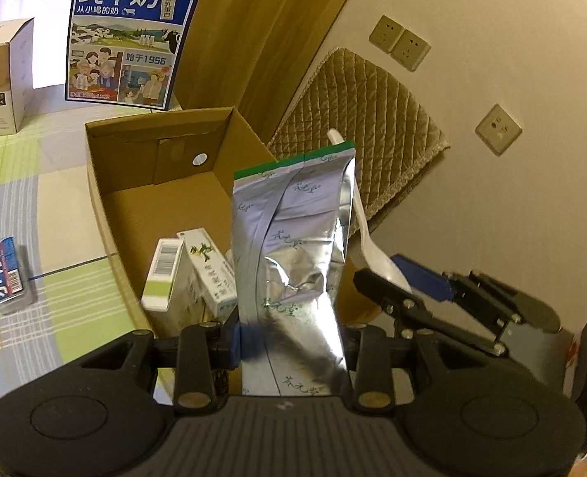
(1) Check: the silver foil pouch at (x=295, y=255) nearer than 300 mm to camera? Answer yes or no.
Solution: yes
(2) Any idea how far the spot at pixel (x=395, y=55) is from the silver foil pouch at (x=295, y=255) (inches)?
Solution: 30.9 in
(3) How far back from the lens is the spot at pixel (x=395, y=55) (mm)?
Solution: 671 mm
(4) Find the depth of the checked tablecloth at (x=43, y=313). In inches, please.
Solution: 10.3 in
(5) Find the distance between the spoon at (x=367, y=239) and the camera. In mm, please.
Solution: 227 mm
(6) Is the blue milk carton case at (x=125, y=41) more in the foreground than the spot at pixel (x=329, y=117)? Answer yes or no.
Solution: yes
